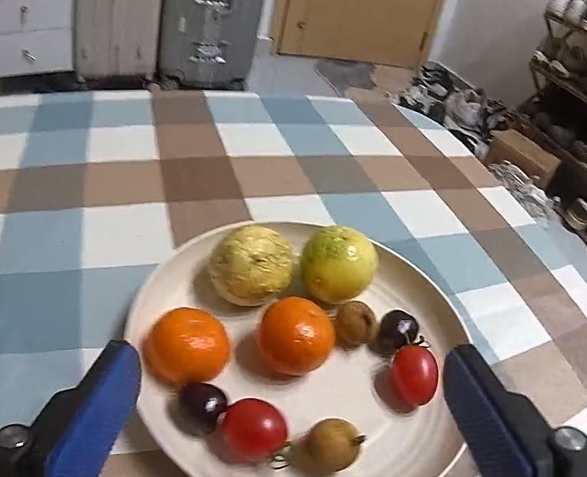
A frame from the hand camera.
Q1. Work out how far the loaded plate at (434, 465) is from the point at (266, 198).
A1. I'd say 27.8 centimetres.

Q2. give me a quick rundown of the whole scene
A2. A plate of assorted small fruit sits on a table with a checked cloth, between the two gripper fingers. Behind the table there's a wooden door, a suitcase and some white drawers. Shoes are piled on the floor and on a rack at the right.

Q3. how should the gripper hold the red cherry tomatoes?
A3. Gently, with light squeeze force

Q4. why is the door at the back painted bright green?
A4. It isn't green, the door at the back is a brown wood colour.

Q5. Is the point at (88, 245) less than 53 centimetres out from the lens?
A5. Yes.

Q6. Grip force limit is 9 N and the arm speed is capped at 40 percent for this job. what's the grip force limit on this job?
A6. The grip force limit is 9 N.

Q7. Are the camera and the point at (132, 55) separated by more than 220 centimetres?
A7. No.

